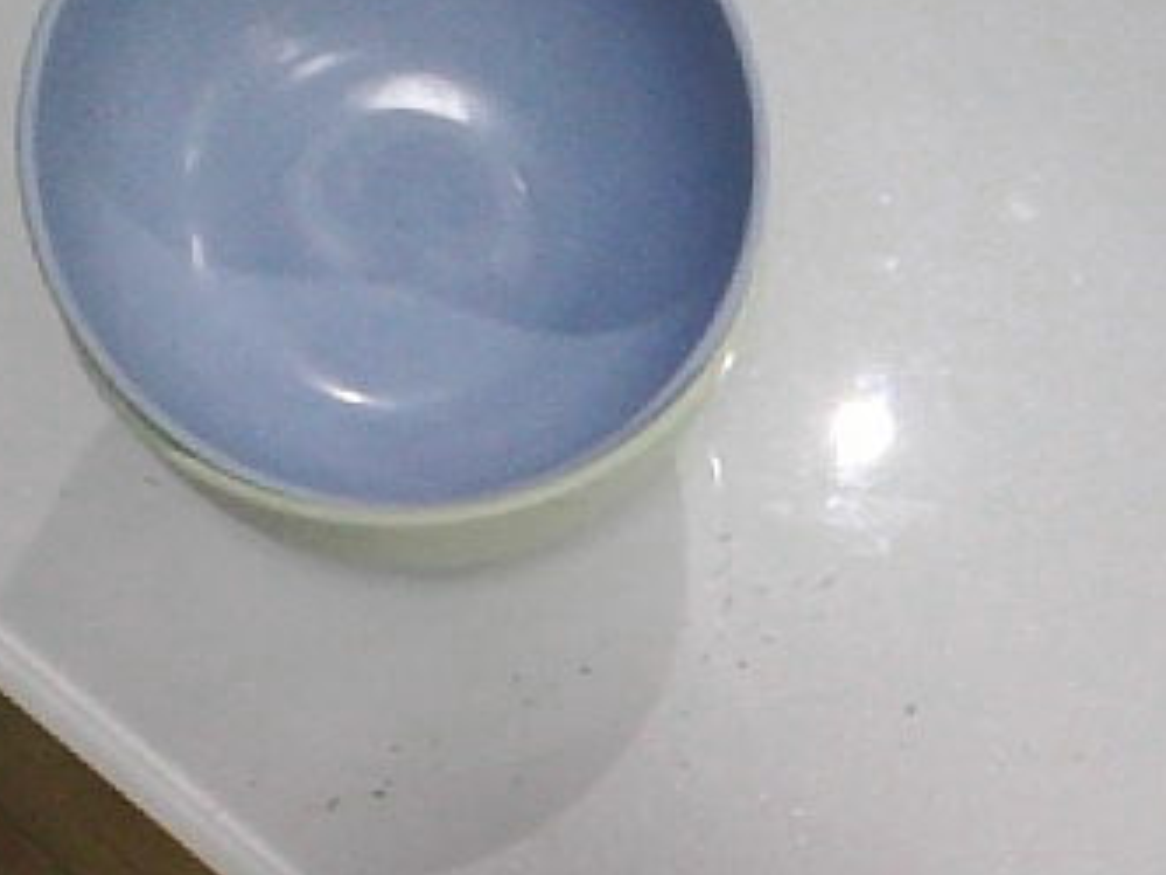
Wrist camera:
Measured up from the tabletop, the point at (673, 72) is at 6.2cm.
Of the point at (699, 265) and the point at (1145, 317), the point at (699, 265) is higher.
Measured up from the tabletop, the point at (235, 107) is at 4.8cm.
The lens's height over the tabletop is 31.9cm.
